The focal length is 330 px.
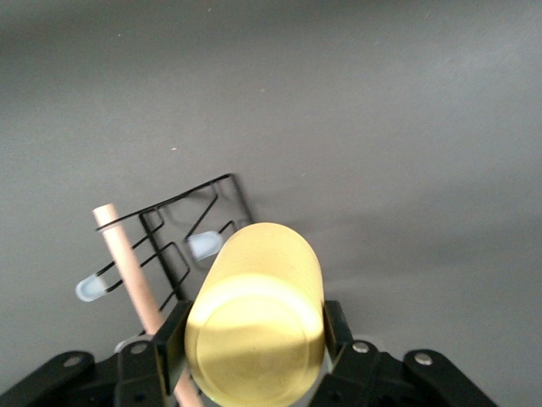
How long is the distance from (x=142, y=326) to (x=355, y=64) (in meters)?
0.429

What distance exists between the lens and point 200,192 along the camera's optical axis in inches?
16.14

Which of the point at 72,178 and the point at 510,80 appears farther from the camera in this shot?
the point at 72,178

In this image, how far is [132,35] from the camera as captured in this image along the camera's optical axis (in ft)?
1.273

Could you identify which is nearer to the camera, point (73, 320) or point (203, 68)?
point (203, 68)

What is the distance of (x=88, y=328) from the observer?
44.5 centimetres

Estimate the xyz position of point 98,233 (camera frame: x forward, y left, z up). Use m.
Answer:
(0.425, 0.228, -0.038)

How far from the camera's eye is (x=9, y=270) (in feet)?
1.444

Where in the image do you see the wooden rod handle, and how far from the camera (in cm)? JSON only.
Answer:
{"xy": [128, 263], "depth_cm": 24.2}

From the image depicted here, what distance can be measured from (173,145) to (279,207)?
0.499 ft

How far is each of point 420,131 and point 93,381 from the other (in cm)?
39.0

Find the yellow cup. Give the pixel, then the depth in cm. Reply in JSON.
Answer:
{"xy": [255, 318], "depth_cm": 13.1}

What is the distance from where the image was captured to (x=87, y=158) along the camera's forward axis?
412 millimetres

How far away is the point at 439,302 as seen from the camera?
0.411m

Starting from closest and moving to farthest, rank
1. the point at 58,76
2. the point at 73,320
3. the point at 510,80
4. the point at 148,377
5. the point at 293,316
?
1. the point at 148,377
2. the point at 293,316
3. the point at 510,80
4. the point at 58,76
5. the point at 73,320

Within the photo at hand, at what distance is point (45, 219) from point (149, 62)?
0.804 feet

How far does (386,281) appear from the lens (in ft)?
1.349

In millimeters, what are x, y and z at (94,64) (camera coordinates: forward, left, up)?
(395, 218, 170)

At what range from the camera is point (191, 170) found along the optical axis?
407 millimetres
